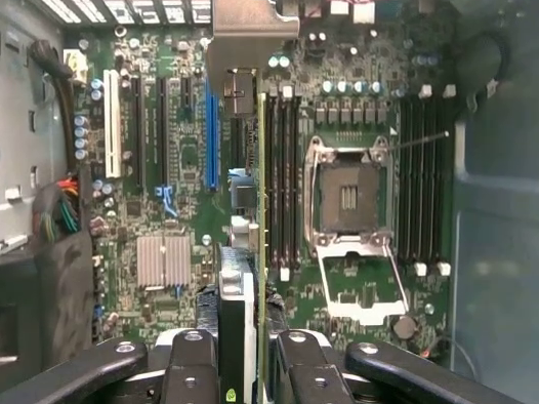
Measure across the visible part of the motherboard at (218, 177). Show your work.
True span ≈ 30.4 cm
Opposite edges: (92, 177), (450, 177)
Apparent span = 450 - 92 = 358 px
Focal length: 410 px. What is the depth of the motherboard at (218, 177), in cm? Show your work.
Distance = focal length × true span / apparent span = 410 × 30.4 / 358 = 34.8 cm
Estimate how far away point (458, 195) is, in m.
0.34
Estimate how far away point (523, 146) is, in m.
0.27
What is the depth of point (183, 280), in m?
0.34
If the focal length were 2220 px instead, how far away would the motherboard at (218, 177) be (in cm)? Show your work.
Distance = focal length × true span / apparent span = 2220 × 30.4 / 358 = 188.5 cm
